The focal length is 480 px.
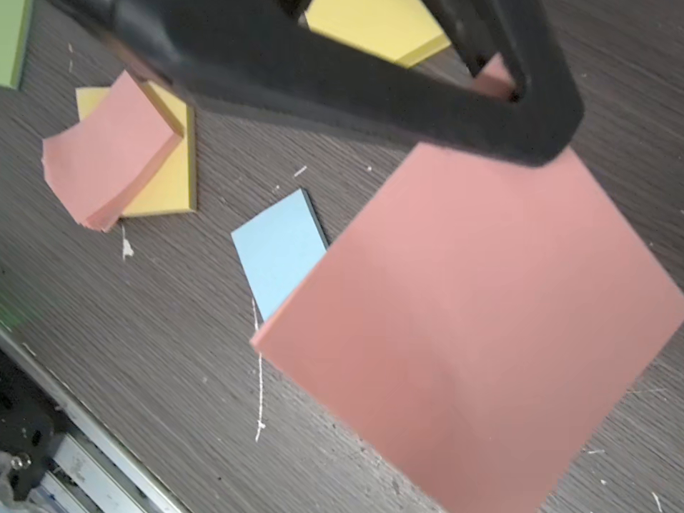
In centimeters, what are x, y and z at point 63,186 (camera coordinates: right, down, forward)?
(-16.1, -3.6, 32.9)

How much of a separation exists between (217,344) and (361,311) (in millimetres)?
228

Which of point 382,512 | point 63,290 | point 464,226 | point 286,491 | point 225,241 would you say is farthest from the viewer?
point 63,290

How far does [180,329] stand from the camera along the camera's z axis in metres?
0.32

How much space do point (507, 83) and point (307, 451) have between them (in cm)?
23.1

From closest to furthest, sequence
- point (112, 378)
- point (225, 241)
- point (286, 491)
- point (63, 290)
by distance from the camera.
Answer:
point (286, 491) → point (225, 241) → point (112, 378) → point (63, 290)

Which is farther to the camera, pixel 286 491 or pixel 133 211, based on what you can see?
pixel 133 211

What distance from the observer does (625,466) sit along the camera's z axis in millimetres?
202

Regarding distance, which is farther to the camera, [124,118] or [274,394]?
[124,118]

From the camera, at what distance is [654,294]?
0.356 ft

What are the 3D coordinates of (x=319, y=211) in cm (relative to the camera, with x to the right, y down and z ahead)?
(-1.1, -2.2, 28.4)

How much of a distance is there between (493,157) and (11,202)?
38.3 centimetres

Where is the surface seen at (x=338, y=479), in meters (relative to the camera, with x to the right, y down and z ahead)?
(-0.001, 0.118, 0.265)

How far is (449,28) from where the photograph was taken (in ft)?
0.35

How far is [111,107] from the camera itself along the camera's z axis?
32.8 centimetres

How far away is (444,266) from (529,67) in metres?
0.04

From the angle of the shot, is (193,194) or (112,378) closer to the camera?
(193,194)

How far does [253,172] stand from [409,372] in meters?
0.23

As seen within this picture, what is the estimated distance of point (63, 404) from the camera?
35.2 cm

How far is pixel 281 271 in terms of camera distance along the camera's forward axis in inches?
11.17

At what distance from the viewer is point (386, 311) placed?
0.313 ft

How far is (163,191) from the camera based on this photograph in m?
0.32

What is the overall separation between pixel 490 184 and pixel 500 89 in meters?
0.02
